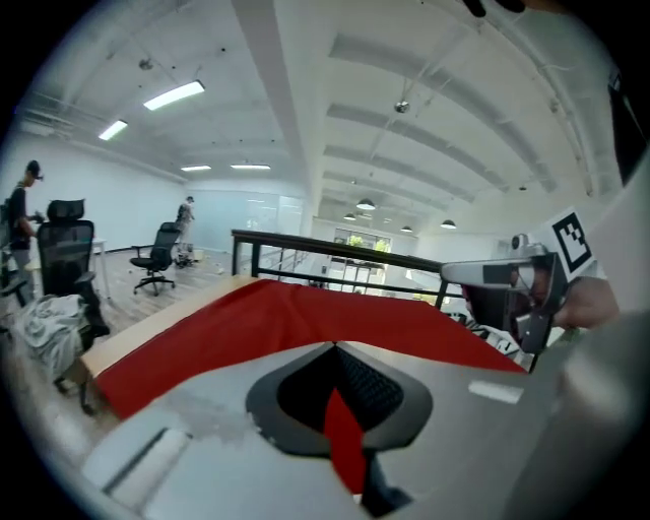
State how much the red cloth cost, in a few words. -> Can't tell from the photo.
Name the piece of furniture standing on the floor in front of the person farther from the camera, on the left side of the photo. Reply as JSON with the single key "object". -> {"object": "black office chair"}
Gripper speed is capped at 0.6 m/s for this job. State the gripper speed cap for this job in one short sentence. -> The gripper speed is capped at 0.6 m/s.
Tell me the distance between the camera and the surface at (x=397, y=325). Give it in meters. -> 0.571
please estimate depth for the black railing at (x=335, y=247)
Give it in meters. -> 0.925
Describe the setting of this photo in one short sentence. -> It is a bright indoor workspace with white walls and a high white ceiling.
